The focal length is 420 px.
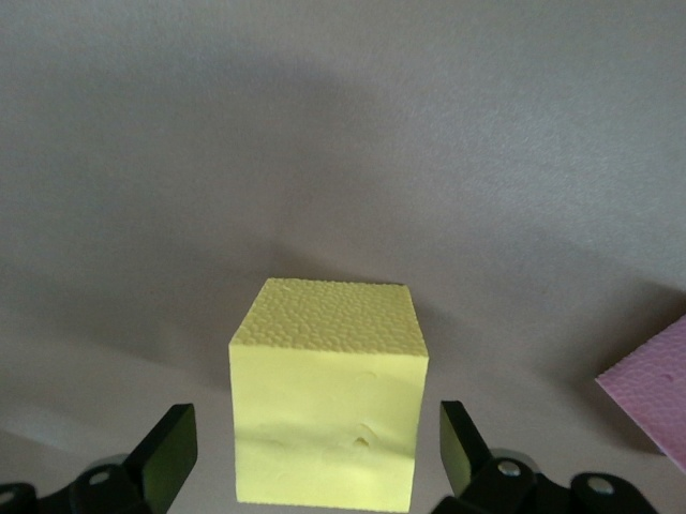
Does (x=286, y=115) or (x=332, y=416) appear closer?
(x=332, y=416)

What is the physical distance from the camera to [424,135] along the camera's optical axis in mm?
161

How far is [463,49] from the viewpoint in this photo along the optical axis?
152 millimetres

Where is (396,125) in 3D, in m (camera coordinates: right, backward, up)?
(0.019, -0.160, 0.051)

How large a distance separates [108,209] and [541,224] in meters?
0.180

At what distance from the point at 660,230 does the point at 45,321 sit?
0.892ft

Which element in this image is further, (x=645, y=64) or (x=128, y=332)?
(x=128, y=332)

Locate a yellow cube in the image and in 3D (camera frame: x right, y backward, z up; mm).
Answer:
(326, 365), at (-6, -127, -33)

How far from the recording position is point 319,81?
0.156 m

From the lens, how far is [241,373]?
128mm

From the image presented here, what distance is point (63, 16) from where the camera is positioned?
151mm

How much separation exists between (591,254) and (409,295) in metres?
0.080

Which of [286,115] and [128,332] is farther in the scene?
[128,332]

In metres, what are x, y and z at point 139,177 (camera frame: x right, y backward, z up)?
(-0.083, -0.167, 0.033)

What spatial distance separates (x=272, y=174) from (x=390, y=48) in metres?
0.065

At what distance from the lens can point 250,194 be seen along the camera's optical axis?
16.9 centimetres

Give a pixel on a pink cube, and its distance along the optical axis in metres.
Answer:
(654,391), 0.168 metres

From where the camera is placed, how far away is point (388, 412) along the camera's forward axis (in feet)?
0.426

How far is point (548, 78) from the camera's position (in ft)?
0.506
